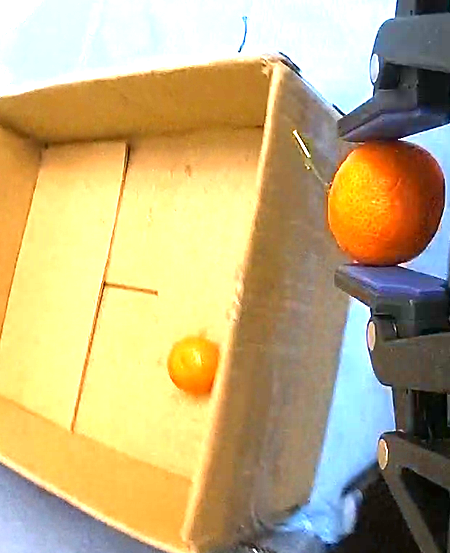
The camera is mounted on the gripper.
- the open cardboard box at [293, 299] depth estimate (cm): 30.5
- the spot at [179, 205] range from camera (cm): 42.7
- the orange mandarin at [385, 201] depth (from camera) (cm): 12.6
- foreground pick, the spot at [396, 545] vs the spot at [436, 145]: spot at [396, 545]
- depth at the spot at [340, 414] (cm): 35.8
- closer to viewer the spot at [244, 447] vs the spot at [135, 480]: spot at [244, 447]
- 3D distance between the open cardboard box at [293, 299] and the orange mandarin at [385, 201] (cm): 18.2
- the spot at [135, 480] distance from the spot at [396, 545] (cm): 17.9
